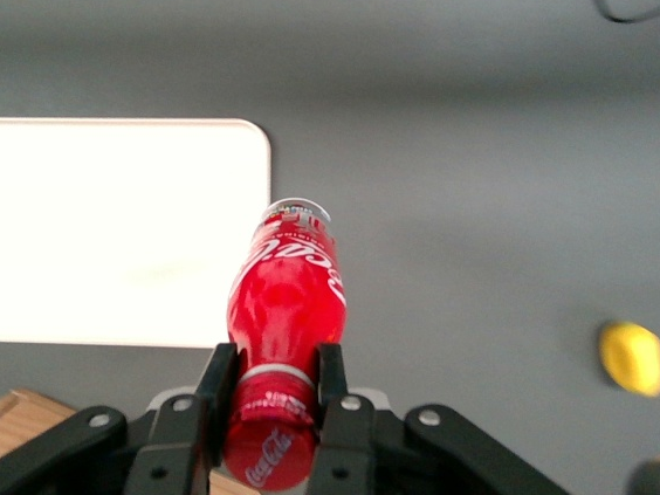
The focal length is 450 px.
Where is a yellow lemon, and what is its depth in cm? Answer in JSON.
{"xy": [631, 357], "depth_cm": 51.2}
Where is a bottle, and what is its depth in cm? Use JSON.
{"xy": [286, 290], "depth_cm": 15.7}
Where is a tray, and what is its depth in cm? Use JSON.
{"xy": [96, 226], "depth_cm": 52.4}
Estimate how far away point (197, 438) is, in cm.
9.8
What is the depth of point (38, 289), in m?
0.533
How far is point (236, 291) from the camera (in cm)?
16.9
